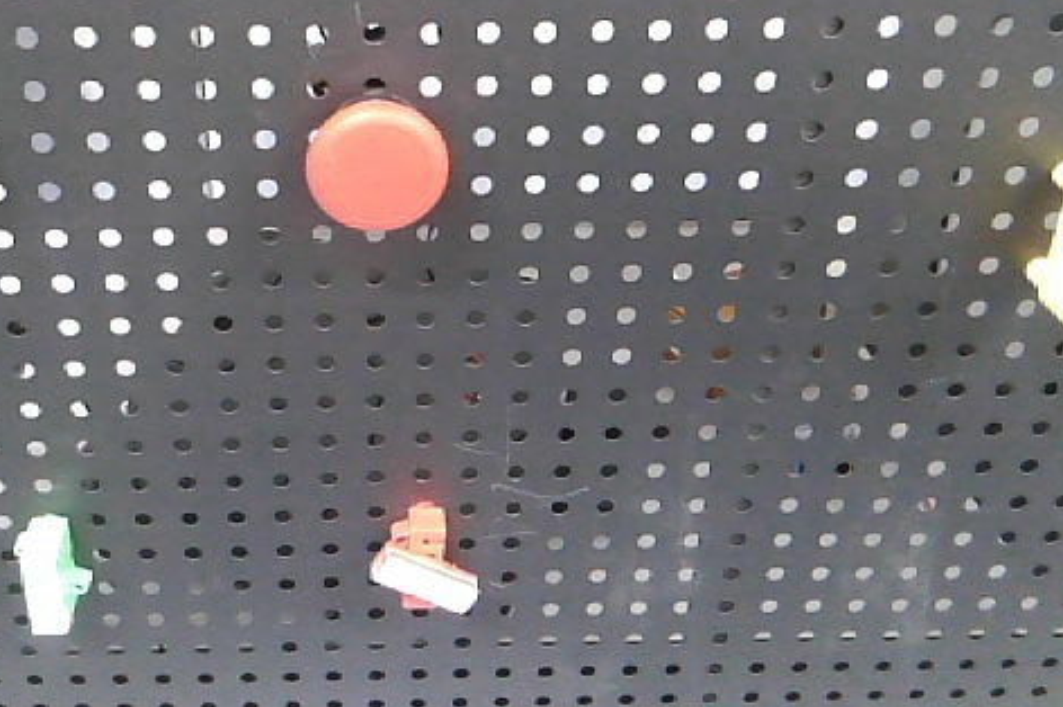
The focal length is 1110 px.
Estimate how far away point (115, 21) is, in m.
0.30
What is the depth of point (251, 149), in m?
0.32
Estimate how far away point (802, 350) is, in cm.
36.0
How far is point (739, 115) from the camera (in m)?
0.32
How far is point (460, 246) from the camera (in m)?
0.34
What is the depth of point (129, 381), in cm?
35.3
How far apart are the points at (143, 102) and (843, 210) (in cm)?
21.1
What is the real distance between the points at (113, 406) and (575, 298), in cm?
15.2
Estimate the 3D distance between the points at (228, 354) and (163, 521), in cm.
7.5
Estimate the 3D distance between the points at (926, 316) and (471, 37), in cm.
17.8
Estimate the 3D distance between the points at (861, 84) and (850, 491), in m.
0.15
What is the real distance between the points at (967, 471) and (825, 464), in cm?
5.1
